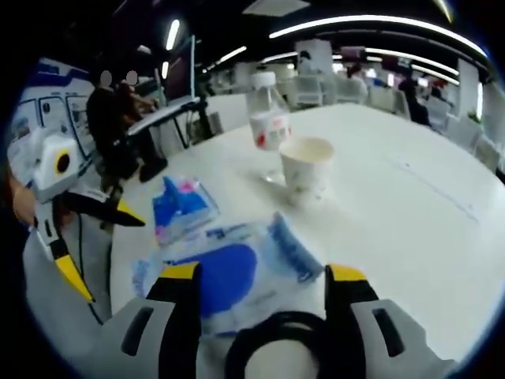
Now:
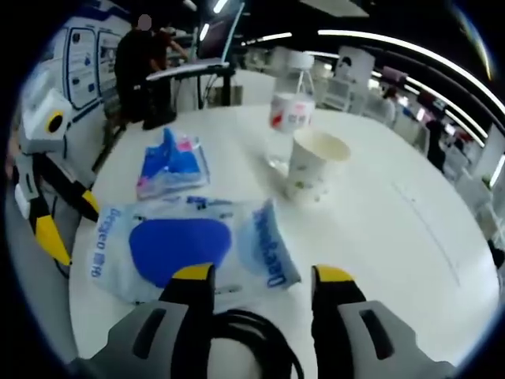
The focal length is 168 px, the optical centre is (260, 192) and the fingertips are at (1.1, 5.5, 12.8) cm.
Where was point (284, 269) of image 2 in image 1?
[308, 265]
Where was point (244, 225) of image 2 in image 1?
[263, 240]
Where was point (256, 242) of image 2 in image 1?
[277, 251]
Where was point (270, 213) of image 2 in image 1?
[281, 223]
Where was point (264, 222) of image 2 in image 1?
[279, 232]
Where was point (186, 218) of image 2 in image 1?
[211, 249]
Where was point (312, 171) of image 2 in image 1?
[305, 175]
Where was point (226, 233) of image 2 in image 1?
[250, 251]
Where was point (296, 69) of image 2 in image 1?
[262, 88]
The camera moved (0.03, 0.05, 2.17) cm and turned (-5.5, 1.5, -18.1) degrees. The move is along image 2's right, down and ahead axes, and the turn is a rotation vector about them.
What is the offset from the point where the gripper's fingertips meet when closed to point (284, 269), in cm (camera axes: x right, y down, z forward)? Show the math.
Match in image 1: (308, 265)
Lens distortion: too large to triangulate
Depth: about 11.9 cm
Right of the camera: about 1.9 cm
Down from the camera: about 6.0 cm
From the fingertips = (right, down, depth) - fingertips = (1.9, 6.0, 11.9) - (1.1, 5.5, 12.8) = (0.8, 0.5, -0.9) cm
Is that point where the fingertips would close? yes
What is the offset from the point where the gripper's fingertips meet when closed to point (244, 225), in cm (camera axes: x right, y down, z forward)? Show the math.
Match in image 1: (263, 240)
Lens distortion: small
Corrected for the turn = (263, 240) rotated by (5.5, -1.5, 18.1) degrees = (246, 221)
Parallax in y = 221 - 225 = -4 px, too small to triangulate
Depth: about 16.7 cm
Right of the camera = (x - centre x) * depth / focal length = (244 - 260) * 16.7 / 168 = -1.6 cm
Down from the camera = (y - centre y) * depth / focal length = (225 - 192) * 16.7 / 168 = 3.3 cm
From the fingertips = (right, down, depth) - fingertips = (-1.6, 3.3, 16.7) - (1.1, 5.5, 12.8) = (-2.7, -2.2, 3.9) cm
Is that point where the fingertips would close? no
